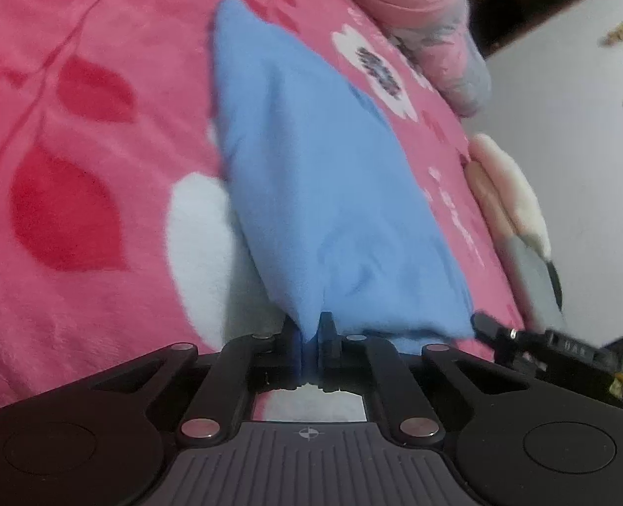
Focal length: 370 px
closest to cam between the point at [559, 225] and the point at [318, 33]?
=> point at [318, 33]
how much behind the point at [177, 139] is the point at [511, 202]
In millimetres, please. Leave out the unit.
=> 504
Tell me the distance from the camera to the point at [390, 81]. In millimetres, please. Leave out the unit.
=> 636
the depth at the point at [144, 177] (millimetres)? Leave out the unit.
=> 153
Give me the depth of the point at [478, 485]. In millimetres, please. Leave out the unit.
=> 46
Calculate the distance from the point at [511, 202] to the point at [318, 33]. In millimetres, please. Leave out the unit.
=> 504
